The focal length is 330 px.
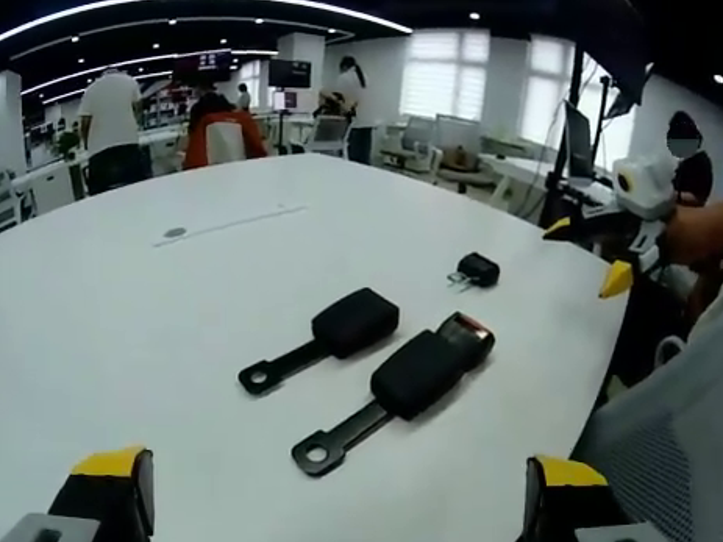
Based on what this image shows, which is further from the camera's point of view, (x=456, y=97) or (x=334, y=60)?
(x=334, y=60)

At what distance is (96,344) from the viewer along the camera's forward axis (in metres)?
0.245

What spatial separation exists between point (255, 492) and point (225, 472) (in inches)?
0.99

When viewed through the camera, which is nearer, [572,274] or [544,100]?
[572,274]

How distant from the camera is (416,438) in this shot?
216 millimetres

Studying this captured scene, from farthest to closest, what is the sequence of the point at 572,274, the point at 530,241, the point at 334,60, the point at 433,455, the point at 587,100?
the point at 334,60, the point at 587,100, the point at 530,241, the point at 572,274, the point at 433,455

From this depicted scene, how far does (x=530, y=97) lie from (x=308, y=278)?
17.076ft

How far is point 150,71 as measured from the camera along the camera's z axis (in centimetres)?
469.8

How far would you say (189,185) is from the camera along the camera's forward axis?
0.734 metres

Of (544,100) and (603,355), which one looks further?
(544,100)

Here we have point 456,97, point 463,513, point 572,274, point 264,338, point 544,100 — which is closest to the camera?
point 463,513

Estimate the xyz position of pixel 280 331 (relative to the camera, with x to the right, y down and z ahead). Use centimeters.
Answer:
(-7.7, 5.7, 30.3)

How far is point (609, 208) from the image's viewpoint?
34.3 centimetres

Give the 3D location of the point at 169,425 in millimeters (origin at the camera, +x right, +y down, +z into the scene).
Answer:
(-140, 111, 193)

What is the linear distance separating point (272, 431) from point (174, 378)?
100 millimetres

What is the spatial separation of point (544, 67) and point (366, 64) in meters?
3.467

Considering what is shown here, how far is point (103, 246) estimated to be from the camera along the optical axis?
1.397 feet

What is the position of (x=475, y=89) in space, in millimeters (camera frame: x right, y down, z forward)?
(1871, -2949, 4574)

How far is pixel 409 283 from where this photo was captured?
40.5 cm

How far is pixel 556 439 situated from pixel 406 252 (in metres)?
0.328

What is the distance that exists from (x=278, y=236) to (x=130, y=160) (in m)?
1.851

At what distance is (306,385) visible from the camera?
250mm

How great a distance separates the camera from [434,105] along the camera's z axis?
5113mm
